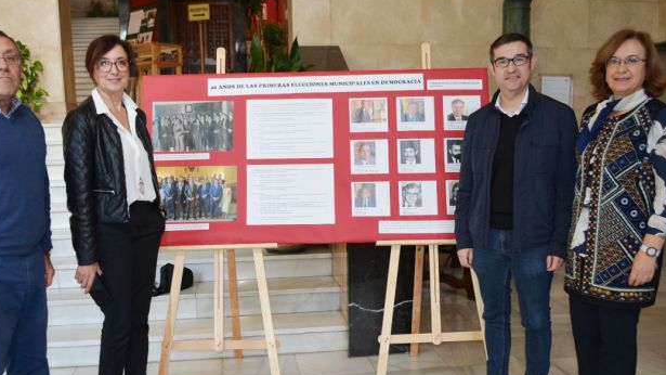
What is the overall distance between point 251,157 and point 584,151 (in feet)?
4.79

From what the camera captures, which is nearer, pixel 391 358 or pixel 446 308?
pixel 391 358

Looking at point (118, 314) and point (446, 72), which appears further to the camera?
point (446, 72)

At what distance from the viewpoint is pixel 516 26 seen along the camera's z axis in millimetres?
5978

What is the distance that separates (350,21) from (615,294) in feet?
14.3

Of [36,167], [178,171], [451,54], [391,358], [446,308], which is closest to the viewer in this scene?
[36,167]

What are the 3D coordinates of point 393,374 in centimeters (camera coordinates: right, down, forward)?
(34, 106, 332)

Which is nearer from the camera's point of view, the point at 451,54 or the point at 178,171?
the point at 178,171

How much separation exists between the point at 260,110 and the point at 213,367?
5.22 feet

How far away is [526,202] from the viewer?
2462 millimetres

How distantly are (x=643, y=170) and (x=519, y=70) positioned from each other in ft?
2.14

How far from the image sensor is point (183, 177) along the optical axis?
9.20 feet

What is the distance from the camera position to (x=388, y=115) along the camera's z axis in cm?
289

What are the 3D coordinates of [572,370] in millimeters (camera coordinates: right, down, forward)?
(1347, 1028, 3308)

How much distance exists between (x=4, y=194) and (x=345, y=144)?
149 centimetres

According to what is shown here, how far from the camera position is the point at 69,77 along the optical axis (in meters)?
6.33

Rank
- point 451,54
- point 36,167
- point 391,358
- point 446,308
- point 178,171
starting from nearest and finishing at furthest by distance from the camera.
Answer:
point 36,167, point 178,171, point 391,358, point 446,308, point 451,54

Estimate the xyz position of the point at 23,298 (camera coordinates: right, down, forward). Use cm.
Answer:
(-111, 40, 209)

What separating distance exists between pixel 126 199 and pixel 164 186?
434mm

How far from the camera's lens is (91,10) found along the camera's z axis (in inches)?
500

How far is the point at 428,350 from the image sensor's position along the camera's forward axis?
145 inches

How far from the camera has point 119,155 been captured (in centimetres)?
234

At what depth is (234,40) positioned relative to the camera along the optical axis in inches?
430
